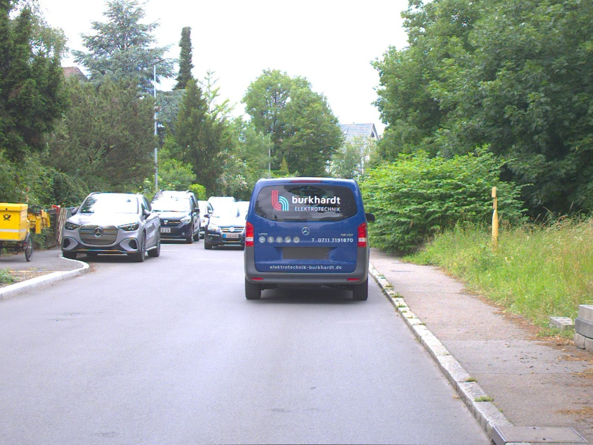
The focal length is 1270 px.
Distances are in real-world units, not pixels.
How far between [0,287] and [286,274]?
4993 millimetres

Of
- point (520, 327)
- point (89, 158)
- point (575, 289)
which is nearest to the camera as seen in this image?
point (520, 327)

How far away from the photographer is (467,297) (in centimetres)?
1971

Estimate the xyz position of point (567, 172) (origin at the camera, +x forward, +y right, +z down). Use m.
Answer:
(33.77, 7.23, -1.32)

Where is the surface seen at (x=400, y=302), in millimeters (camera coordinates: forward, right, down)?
(19263, 1579, 1197)

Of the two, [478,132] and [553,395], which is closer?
[553,395]

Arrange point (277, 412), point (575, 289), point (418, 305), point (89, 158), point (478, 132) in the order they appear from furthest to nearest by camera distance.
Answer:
point (89, 158) → point (478, 132) → point (418, 305) → point (575, 289) → point (277, 412)

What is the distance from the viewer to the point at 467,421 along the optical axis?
8.89m

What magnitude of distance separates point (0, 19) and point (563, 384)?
2307 cm

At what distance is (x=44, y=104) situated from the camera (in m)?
30.1

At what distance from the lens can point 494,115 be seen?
35.7 metres

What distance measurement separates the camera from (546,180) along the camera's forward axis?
33.2 meters

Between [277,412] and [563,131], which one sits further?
[563,131]

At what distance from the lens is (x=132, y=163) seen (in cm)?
4761

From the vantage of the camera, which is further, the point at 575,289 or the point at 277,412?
the point at 575,289

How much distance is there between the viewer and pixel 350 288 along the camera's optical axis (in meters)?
18.4

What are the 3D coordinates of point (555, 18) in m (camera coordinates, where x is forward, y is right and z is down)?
(32.56, 6.67, -5.19)

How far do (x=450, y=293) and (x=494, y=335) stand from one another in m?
6.75

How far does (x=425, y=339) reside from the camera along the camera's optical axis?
46.1 ft

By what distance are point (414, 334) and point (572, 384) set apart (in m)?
4.60

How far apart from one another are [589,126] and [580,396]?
25.2 m

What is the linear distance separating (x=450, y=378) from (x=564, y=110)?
75.8 feet

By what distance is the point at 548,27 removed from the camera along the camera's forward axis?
109 feet
